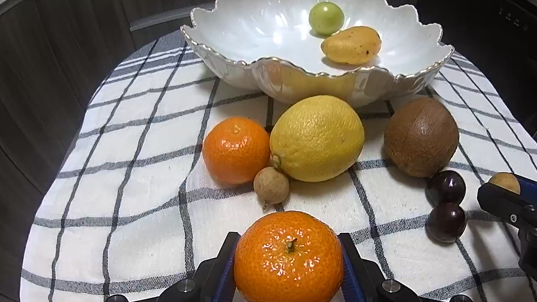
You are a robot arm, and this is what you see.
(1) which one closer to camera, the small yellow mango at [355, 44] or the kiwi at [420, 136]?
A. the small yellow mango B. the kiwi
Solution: B
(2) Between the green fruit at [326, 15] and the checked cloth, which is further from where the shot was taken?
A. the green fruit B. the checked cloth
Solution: A
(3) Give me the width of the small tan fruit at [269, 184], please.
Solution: 2.1cm
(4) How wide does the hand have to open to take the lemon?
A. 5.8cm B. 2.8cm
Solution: A
